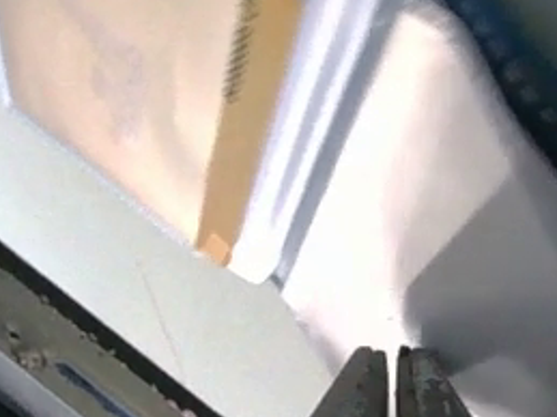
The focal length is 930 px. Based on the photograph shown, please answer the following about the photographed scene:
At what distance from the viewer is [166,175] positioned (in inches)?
6.37

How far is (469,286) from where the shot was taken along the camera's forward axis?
5.13 inches

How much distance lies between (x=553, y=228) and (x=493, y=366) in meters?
0.032

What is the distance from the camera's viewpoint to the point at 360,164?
0.134 m

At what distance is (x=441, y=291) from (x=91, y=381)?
264mm

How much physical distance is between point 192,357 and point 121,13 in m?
0.165

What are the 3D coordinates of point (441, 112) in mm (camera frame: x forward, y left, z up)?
(114, -20, 12)

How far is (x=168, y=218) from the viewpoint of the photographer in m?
0.175

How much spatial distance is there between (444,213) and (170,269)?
0.407 ft

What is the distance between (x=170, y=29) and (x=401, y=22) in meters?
0.035

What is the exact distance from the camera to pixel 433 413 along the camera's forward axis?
0.352ft

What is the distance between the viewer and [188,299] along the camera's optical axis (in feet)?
0.812

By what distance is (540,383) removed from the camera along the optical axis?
127 mm

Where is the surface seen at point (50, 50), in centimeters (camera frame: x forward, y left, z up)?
(15.8, 3.7, 2.6)

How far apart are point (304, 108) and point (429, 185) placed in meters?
0.020

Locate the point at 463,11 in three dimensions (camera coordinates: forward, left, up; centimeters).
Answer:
(10.5, -2.1, 2.2)

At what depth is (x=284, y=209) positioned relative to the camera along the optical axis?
0.152 metres

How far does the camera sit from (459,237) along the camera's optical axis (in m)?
0.126

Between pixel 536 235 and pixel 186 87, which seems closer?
pixel 536 235
